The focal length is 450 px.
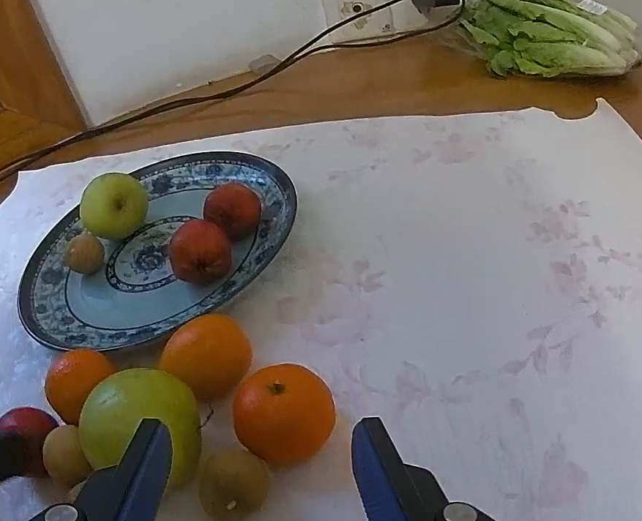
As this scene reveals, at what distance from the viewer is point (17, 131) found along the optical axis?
0.462 metres

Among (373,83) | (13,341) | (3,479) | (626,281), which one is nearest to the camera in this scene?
(3,479)

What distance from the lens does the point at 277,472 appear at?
5.86 inches

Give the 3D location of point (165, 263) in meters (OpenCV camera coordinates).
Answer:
(-0.087, 0.001, 0.243)

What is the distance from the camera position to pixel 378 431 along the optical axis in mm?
104

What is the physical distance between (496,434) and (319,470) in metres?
0.066

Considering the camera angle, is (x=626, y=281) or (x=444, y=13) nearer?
(x=626, y=281)

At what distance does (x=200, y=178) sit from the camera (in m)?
0.302

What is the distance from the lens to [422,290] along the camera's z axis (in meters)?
0.205

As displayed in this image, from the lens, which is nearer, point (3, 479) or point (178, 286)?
point (3, 479)

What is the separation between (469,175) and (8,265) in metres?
0.336

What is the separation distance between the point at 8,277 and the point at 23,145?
0.977ft

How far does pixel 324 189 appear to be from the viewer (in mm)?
282

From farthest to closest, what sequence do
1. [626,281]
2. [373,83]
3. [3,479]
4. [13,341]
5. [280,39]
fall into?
[280,39], [373,83], [13,341], [626,281], [3,479]

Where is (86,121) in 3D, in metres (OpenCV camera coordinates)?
(-0.292, -0.187, 0.506)

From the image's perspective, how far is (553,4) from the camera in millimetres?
396

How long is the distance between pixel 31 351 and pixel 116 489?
0.182 meters

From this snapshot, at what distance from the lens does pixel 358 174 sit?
289 millimetres

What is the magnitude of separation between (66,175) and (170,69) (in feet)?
0.668

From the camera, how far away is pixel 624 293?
178mm

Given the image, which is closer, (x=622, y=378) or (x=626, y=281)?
(x=622, y=378)

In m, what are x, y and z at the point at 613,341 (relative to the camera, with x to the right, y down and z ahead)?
(0.127, 0.030, 0.162)

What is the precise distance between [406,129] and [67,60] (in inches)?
16.30
